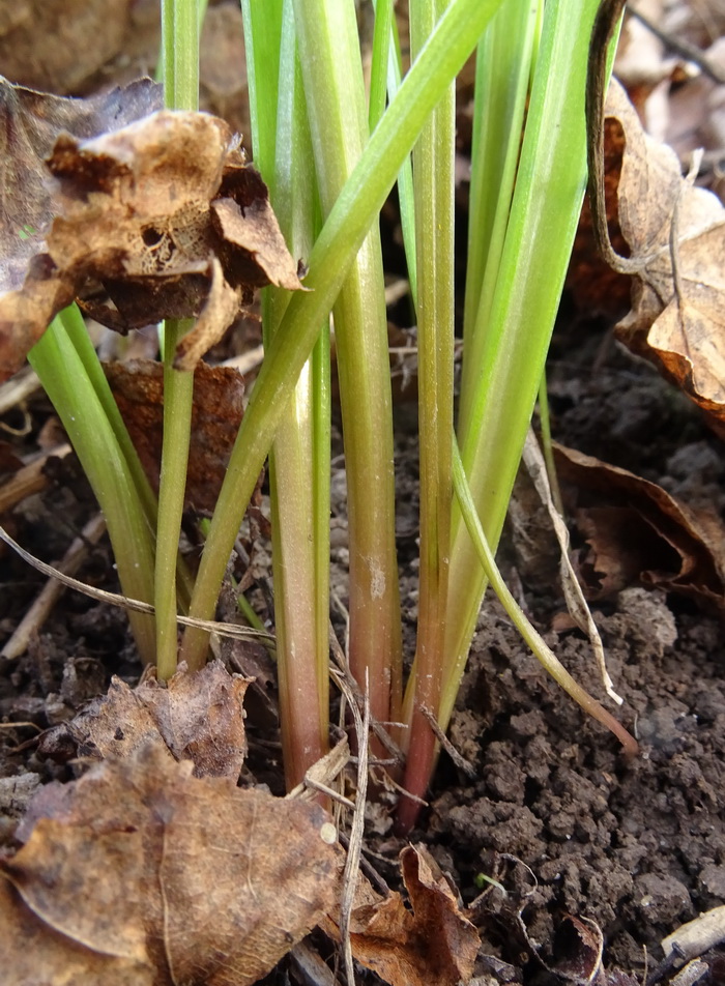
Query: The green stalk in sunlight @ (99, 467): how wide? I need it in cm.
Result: 0.5
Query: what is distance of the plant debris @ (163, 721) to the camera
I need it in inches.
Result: 4.6
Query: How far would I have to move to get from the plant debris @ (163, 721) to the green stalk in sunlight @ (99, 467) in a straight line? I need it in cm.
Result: 3.4
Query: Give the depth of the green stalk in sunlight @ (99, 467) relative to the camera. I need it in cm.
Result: 13.0
